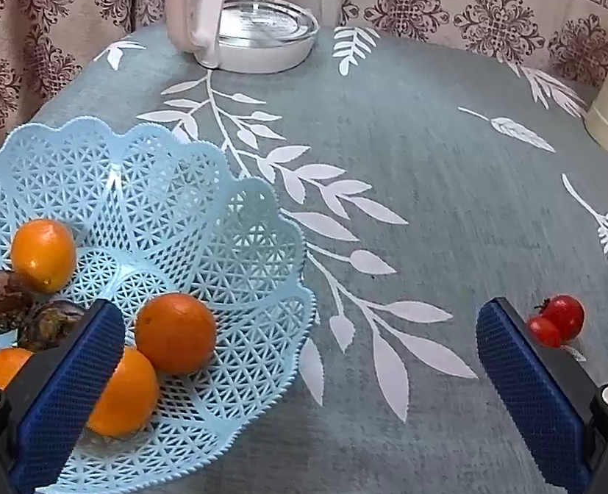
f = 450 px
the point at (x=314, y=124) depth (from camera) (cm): 38.2
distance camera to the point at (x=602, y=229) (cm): 33.7
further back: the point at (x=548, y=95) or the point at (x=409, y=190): point at (x=548, y=95)
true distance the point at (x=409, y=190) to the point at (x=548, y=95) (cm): 34.6
